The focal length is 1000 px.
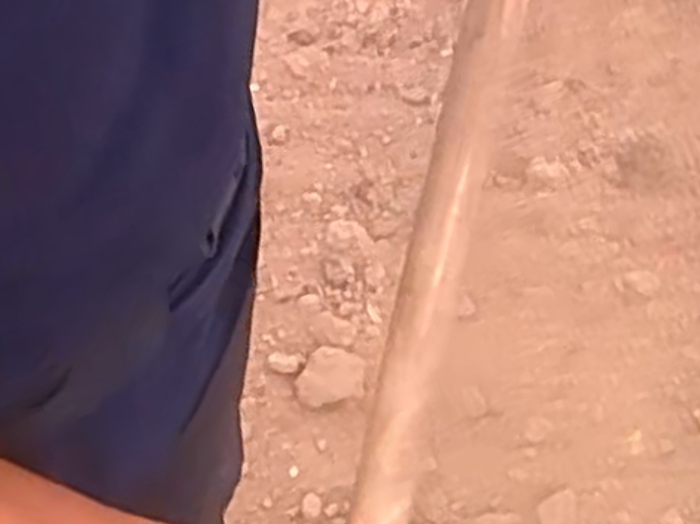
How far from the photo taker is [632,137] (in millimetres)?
1939

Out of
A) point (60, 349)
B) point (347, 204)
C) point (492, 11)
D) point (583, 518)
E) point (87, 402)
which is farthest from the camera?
point (347, 204)

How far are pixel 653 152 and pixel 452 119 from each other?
1452 mm

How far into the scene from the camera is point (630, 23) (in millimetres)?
2224

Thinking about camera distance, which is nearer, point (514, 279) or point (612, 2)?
point (514, 279)

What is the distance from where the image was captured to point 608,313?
1.59 metres

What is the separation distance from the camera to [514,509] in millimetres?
1374

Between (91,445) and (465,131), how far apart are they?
0.844 ft

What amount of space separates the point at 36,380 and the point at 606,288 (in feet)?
4.31

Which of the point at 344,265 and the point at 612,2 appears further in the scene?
the point at 612,2

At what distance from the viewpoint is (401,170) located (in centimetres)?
192.2

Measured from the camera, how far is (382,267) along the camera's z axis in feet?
5.42

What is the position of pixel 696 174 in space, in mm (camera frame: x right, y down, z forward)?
(658, -166, 1871)

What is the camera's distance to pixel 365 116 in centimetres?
201.6

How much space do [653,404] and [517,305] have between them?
26.0cm

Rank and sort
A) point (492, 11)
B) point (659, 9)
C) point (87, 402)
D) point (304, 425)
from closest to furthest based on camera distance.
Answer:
point (87, 402) → point (492, 11) → point (304, 425) → point (659, 9)

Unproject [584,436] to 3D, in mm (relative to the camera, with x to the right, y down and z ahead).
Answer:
(336, 250, 1433)

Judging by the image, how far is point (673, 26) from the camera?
221.5 cm

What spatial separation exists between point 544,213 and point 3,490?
1.45 meters

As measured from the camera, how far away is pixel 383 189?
187.7 cm

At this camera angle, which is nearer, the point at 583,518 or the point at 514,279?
the point at 583,518

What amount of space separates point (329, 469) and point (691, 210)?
0.85 m

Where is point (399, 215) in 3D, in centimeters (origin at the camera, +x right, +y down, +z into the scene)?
(9.3, -8.7, 183.2)
